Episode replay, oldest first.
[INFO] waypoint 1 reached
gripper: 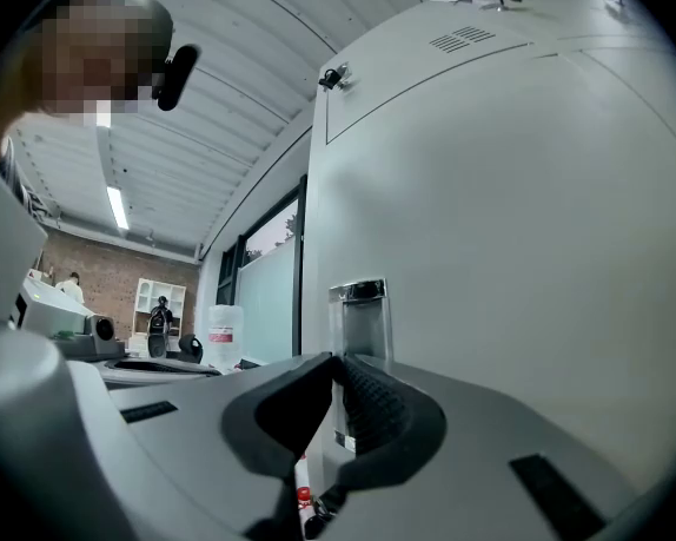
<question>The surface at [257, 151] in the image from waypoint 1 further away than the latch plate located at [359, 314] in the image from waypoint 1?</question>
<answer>Yep.</answer>
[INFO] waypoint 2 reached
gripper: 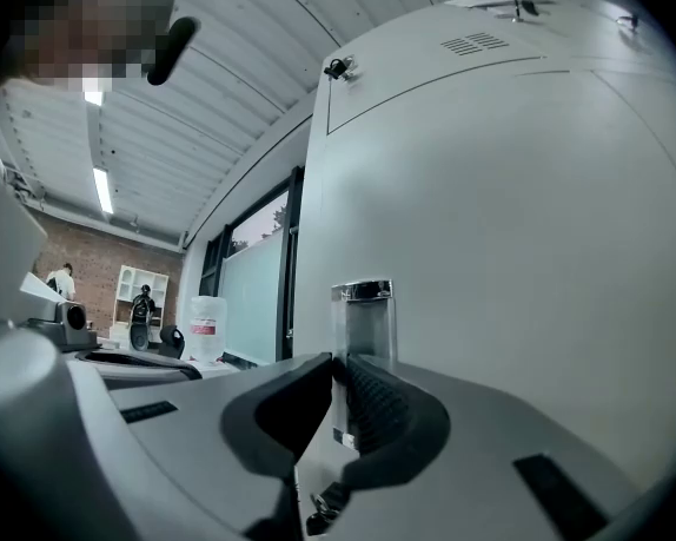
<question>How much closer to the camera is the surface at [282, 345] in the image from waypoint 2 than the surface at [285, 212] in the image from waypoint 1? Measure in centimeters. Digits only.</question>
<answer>77</answer>
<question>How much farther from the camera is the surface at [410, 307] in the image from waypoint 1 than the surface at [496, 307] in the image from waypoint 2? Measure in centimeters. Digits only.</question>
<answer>4</answer>
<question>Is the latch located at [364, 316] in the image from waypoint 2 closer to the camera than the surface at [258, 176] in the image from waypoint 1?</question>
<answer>Yep.</answer>
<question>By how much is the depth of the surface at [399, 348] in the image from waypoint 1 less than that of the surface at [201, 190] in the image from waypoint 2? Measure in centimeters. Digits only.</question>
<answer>198</answer>
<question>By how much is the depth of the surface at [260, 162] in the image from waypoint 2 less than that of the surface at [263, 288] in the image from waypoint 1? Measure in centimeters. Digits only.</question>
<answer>37</answer>
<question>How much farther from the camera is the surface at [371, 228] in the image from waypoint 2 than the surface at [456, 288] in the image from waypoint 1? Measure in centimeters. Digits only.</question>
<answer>2</answer>
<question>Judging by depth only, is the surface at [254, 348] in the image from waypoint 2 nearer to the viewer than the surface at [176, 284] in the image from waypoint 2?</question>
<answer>Yep.</answer>
